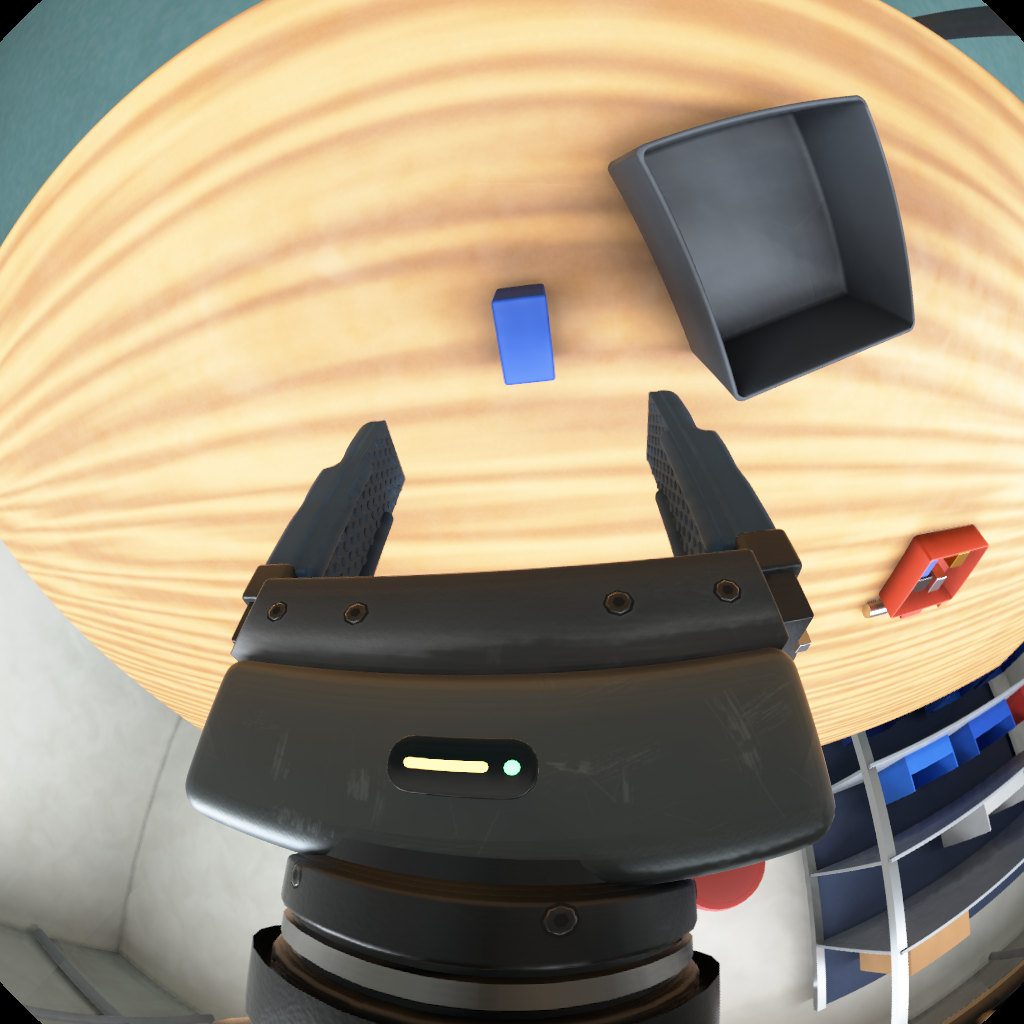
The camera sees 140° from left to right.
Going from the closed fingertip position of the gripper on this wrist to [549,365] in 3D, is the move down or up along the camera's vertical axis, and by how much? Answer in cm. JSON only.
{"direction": "up", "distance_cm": 5.6}

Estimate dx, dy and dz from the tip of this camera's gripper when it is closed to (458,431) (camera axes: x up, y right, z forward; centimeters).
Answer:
(3.2, -4.2, 15.3)

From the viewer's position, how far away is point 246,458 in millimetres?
324

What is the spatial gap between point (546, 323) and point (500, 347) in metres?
0.029

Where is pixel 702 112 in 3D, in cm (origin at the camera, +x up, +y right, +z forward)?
(23.4, 11.1, 14.6)

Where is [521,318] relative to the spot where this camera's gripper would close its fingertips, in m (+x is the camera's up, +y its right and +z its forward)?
(0.077, 0.003, 0.059)

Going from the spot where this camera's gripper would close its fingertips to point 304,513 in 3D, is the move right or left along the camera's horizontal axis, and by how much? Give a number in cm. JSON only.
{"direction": "left", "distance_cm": 6.1}

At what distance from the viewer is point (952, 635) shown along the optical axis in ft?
1.812

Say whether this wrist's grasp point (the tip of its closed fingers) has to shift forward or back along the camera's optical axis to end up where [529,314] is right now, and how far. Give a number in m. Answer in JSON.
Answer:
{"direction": "forward", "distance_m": 0.057}

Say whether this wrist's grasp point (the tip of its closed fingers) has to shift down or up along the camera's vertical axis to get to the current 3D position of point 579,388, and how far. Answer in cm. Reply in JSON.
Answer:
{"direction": "up", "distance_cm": 5.7}

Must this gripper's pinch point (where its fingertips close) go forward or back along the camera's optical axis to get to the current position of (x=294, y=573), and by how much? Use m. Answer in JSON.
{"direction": "back", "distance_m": 0.060}

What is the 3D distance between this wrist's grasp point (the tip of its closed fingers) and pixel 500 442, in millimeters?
161

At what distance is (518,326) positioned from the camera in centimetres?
21.3

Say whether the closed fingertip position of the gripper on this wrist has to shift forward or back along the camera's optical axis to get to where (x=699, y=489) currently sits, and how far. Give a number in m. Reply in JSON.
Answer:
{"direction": "back", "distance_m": 0.057}

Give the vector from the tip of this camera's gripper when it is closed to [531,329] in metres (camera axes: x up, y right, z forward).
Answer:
(0.072, 0.008, 0.063)

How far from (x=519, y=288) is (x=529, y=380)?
57 millimetres

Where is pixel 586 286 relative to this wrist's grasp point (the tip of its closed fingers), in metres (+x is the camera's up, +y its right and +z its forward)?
(0.112, 0.044, 0.080)

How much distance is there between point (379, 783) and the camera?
0.043 meters

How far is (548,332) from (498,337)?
1.09 inches

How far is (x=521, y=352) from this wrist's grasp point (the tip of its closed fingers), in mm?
95
